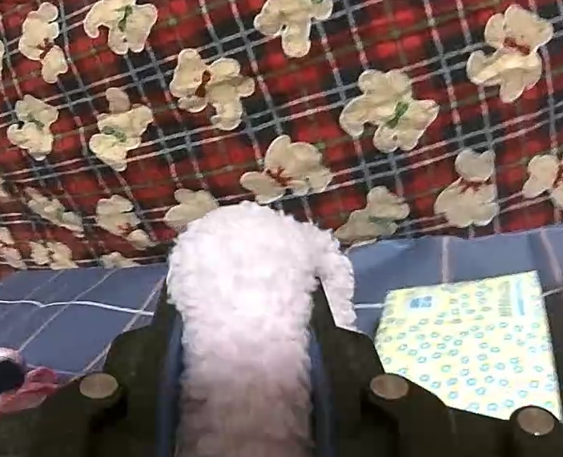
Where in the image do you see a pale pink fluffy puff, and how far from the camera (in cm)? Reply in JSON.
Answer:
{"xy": [253, 334], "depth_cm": 9.6}

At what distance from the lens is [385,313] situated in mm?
269

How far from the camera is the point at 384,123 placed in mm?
382

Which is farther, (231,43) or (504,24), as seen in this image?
(231,43)

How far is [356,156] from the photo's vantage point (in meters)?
0.40

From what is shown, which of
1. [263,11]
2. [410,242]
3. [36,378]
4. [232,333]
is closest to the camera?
[232,333]

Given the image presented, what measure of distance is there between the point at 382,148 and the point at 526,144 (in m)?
0.12

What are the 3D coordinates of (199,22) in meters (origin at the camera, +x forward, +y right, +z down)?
(0.366, -0.064, -0.164)

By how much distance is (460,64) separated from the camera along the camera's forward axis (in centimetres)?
34.6

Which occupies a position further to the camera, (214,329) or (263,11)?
(263,11)

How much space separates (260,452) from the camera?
0.285 feet

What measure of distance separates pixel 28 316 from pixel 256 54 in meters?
0.35

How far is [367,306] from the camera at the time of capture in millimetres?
363

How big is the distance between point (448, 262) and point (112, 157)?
320 millimetres

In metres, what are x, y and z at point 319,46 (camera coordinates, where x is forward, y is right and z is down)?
(0.360, 0.031, -0.139)

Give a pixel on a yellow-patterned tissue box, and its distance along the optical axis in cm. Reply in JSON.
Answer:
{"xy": [469, 346], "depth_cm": 21.8}

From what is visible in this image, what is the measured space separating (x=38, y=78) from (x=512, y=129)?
0.44m

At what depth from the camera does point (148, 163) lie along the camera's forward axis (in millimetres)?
446

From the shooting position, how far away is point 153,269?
0.51m
